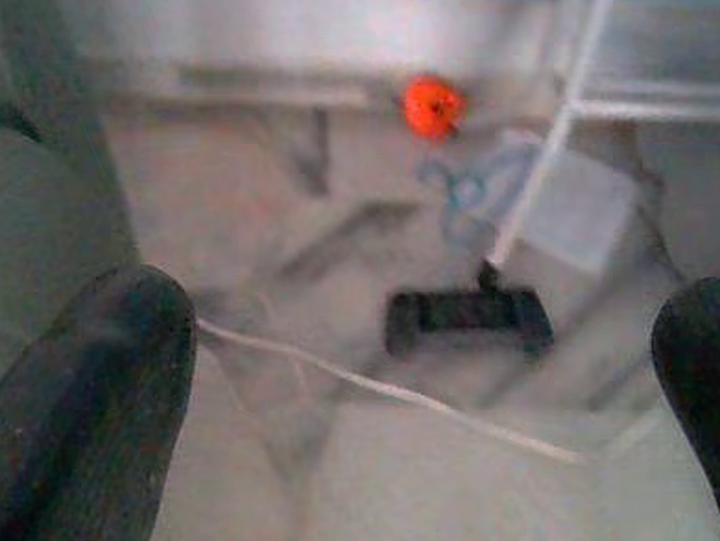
Okay, the point at (554, 414) versus the point at (630, 163): which one's closer to the camera?
point at (554, 414)
Distance of the point at (314, 220) from the lens, in cm?
105.6
How far is the black bracket at (468, 318) from me, looking through this camera, in cm?
93.4
Find the depth of the point at (604, 111). I need it in cm.
90.3
From this vantage point, how far off is the point at (440, 407), in cm?
90.2
The point at (554, 414) to the black bracket at (468, 318), how far, in cm?
15.4
Would you say the point at (277, 540) lies more than 40 centimetres from where the camera is? Answer yes or no.
yes
